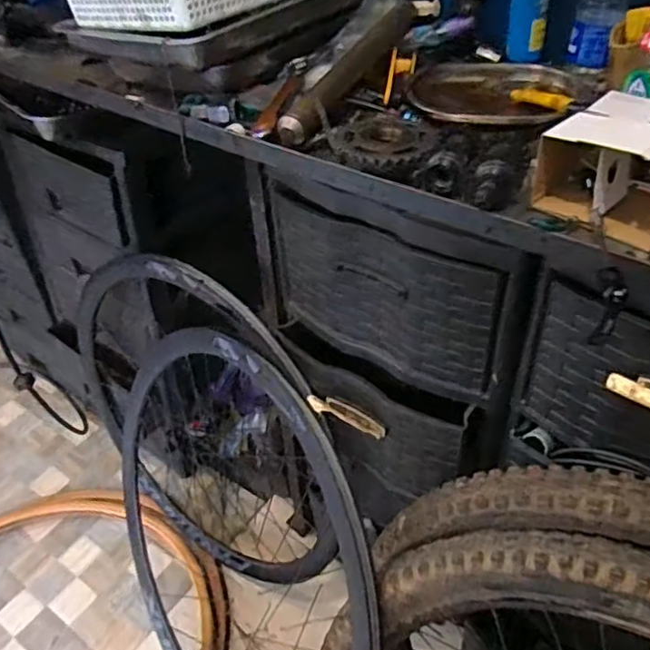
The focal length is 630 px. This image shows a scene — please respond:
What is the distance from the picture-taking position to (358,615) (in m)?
0.688

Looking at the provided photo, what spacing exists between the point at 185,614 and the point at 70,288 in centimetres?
66.2

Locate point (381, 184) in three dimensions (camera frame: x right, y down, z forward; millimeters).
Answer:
(58, -143, 638)

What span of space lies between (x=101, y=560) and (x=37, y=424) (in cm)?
41.4

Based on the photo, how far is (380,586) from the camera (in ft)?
2.301

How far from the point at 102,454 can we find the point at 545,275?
120.5 centimetres

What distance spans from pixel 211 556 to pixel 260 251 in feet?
2.189

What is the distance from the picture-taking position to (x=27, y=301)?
1.559 m

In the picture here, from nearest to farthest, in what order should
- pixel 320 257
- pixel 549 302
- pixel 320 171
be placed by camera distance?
pixel 549 302, pixel 320 171, pixel 320 257

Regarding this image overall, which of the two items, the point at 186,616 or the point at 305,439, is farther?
the point at 186,616

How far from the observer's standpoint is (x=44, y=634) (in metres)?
1.172

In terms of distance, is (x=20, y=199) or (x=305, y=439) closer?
(x=305, y=439)

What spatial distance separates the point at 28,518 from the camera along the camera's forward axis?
1352 millimetres

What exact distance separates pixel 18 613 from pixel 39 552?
4.75 inches

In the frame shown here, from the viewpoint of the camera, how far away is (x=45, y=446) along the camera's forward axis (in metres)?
1.480

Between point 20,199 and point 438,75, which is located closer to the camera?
point 438,75

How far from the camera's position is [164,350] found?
0.990 meters

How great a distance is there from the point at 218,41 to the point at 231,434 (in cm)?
78.9

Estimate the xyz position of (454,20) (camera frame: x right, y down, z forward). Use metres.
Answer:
(0.177, -0.417, 0.845)

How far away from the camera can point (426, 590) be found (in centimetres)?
66.9

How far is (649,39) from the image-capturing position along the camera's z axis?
2.011 ft

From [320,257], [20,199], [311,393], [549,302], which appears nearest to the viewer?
[549,302]

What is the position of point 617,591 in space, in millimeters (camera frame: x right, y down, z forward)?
(259, 235, 552)
